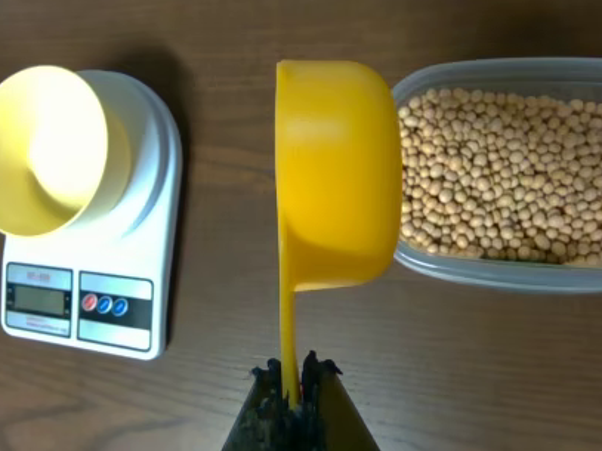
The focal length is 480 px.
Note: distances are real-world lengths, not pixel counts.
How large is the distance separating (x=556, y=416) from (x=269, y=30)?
336mm

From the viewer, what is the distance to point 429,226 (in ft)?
0.872

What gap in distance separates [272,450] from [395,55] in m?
0.329

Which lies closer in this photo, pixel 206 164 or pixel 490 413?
pixel 490 413

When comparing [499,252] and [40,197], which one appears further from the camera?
[40,197]

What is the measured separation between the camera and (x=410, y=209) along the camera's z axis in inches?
10.55

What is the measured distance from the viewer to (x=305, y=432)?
0.073 m

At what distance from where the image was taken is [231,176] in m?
0.371

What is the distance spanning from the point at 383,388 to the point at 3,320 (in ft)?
1.033

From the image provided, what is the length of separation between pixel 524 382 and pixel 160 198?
0.917 feet

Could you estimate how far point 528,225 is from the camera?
270 millimetres

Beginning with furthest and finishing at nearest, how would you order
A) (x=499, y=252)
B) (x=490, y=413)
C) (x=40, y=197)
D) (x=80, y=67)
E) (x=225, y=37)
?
(x=80, y=67), (x=225, y=37), (x=40, y=197), (x=490, y=413), (x=499, y=252)

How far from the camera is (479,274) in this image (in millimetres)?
252

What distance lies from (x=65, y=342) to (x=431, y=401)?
0.282 metres

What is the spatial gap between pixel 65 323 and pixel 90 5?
0.279 m

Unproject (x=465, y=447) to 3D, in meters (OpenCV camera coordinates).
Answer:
(0.106, 0.144, 0.312)

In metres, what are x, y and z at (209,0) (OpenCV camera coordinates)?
(-0.075, -0.184, 0.392)

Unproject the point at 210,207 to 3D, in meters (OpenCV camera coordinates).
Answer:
(-0.070, -0.014, 0.373)

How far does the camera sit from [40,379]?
1.297 feet

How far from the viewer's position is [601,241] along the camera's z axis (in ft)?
0.872

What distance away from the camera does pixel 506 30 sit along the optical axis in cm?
33.4

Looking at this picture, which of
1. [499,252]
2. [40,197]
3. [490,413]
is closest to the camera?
[499,252]

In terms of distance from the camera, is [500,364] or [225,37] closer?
[500,364]
